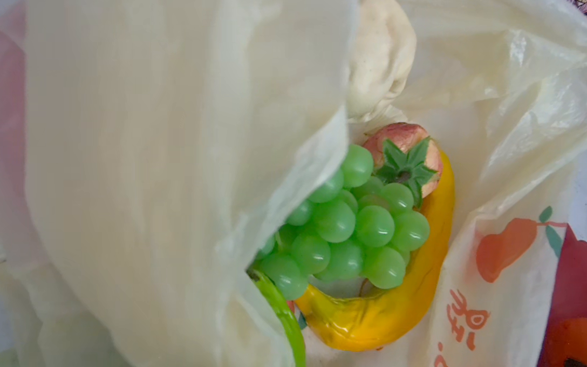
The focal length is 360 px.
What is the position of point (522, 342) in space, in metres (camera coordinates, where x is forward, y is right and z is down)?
(0.184, 0.109, 0.072)

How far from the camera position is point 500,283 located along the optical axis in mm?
205

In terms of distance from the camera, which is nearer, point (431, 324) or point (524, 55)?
point (431, 324)

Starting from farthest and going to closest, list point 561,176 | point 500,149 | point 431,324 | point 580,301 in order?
1. point 580,301
2. point 500,149
3. point 561,176
4. point 431,324

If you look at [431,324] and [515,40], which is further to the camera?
[515,40]

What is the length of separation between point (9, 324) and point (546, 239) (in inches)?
10.13

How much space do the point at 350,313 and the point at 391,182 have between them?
73 mm

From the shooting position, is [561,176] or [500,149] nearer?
[561,176]

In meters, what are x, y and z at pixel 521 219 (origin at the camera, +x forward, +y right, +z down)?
(0.226, 0.131, 0.020)

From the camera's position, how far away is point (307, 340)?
0.197 metres

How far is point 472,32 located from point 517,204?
103 mm

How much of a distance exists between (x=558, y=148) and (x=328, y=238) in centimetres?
16.7

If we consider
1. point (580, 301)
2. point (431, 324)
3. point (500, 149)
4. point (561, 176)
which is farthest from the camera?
point (580, 301)

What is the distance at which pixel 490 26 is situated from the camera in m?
0.238

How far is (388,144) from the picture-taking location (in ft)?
0.739

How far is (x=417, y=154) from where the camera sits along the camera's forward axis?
0.730 ft

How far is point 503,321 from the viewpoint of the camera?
19.2 cm

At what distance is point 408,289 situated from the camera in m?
0.206

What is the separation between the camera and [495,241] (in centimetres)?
22.2

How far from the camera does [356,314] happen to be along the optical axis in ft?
0.645

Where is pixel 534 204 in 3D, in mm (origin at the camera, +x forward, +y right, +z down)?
(229, 140, 12)

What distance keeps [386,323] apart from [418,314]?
2.0 centimetres

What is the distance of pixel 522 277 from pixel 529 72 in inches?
4.75
